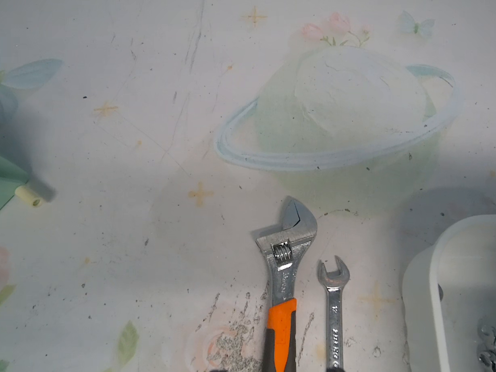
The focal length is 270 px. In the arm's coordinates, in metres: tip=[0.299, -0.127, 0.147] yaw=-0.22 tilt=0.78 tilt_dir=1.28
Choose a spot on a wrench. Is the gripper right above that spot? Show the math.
Wrench: pixel (333, 281)
Going straight down, the gripper lands at: (265, 335)
Gap right in the picture ~ 0.060 m
Gap up in the picture ~ 0.040 m
Picture right, in the arm's axes = (cos(yaw), sin(yaw)) = (cos(-0.22), sin(-0.22)) = (0.976, -0.218)
Picture up, in the arm's axes = (-sin(yaw), cos(yaw)) = (0.218, 0.976)
Move = gap right * picture right + gap up * picture up = 0.060 * (0.976, -0.218) + 0.040 * (0.218, 0.976) = (0.067, 0.026) m
Target = tip + move = (0.299, -0.127) + (0.067, 0.026) = (0.366, -0.101) m
Distance to move = sqrt(0.067**2 + 0.026**2) = 0.072 m
Lined up (within 0.02 m)? 0.072 >= 0.02, so no
